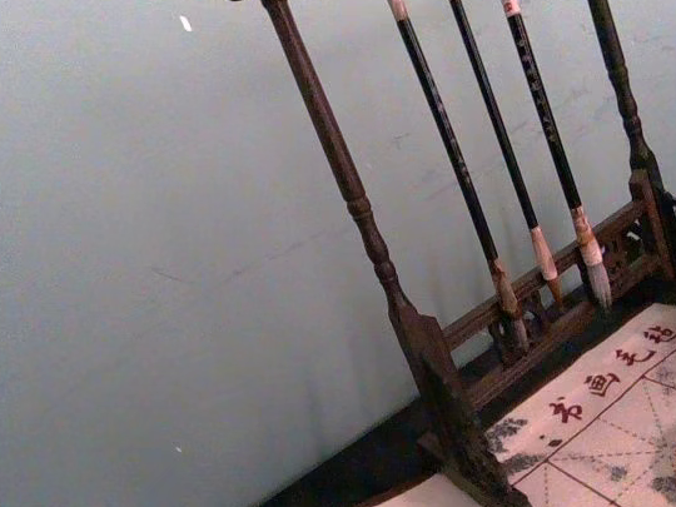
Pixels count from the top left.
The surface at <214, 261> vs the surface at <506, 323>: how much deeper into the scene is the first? about 7.2cm
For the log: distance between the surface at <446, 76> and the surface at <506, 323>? about 21.5cm
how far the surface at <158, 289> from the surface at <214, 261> about 4.3cm
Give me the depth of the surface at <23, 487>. about 33.7cm
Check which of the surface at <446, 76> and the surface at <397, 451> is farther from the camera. the surface at <446, 76>
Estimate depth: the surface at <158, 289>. about 34.5cm
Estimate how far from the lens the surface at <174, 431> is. about 36.3cm
